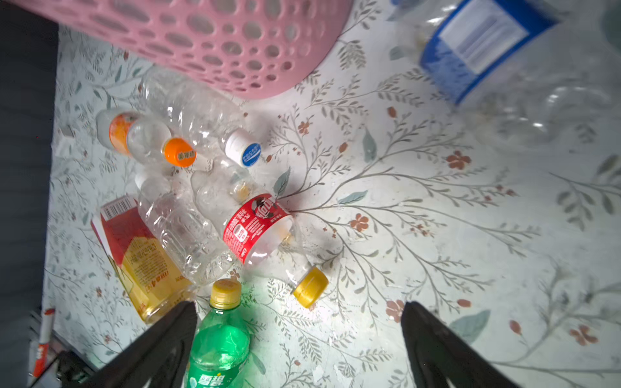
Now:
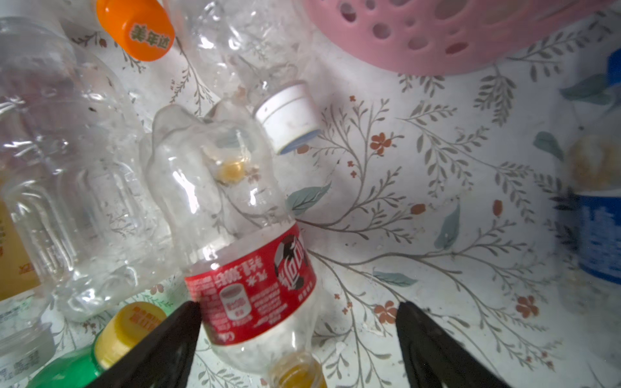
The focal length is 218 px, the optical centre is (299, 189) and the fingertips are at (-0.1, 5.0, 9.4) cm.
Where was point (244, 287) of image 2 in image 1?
[241, 224]
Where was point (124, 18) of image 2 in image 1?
[173, 154]
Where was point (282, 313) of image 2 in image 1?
[262, 229]
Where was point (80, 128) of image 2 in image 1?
[173, 202]
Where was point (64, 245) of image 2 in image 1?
[181, 248]
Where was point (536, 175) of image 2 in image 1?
[404, 74]
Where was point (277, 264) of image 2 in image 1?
[254, 209]
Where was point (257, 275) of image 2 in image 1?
[245, 217]
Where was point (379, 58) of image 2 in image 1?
[280, 88]
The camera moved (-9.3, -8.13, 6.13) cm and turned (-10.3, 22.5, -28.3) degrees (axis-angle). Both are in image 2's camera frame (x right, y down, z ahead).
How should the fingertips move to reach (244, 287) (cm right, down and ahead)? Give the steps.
Same point in image 1: (241, 224)
Lens distortion: small
With the camera's turn undone = (241, 224) rotated by (10.3, -22.5, 28.3) degrees = (134, 126)
Parallax in y = 126 - 287 = -161 px
Pixels from centre = 126 - 189 = -63 px
Depth = (focal length * move down - pixels from centre * move ahead) / parallax = (218 * (-8.13) - (-63) * 6.13) / (-161) = (-1772.34 - (-386.19)) / (-161) = -1386.15 / (-161) = 8.6 cm
Right of the camera: about -2.2 cm
Down from the camera: about 3.6 cm
From the fingertips = (right, down, depth) - fingertips = (-2.2, 3.6, 8.6) - (-0.1, 5.0, 9.4) = (-2.1, -1.4, -0.8) cm
Between the fingers? maybe
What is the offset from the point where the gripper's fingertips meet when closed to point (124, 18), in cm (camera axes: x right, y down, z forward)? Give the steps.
Same point in image 1: (173, 154)
Lens distortion: small
With the camera's turn undone = (173, 154) rotated by (10.3, -22.5, 28.3) degrees = (65, -23)
Parallax in x = 65 - 124 = -59 px
Pixels from centre = 65 - 299 = -234 px
Depth = (focal length * move right - pixels from centre * move ahead) / parallax = (218 * (-9.3) - (-234) * 6.13) / (-59) = (-2027.4 - (-1434.42)) / (-59) = -592.98 / (-59) = 10.1 cm
Right of the camera: about -8.1 cm
Down from the camera: about -7.4 cm
From the fingertips = (right, down, depth) - fingertips = (-8.1, -7.4, 10.1) - (-0.1, 5.0, 9.4) = (-8.0, -12.4, 0.7) cm
Between the fingers? no
